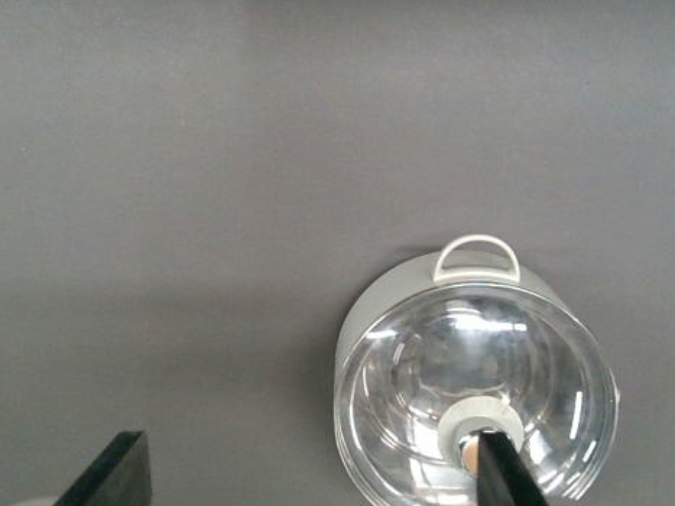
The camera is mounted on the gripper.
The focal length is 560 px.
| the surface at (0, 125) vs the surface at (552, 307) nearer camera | surface at (552, 307) |
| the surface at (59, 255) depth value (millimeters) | 598 |
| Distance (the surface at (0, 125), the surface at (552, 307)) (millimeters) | 565 |
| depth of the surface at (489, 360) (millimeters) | 570 |
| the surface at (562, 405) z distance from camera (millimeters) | 527 |
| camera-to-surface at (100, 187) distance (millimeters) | 582 |
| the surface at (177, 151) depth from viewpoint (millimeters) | 571 |
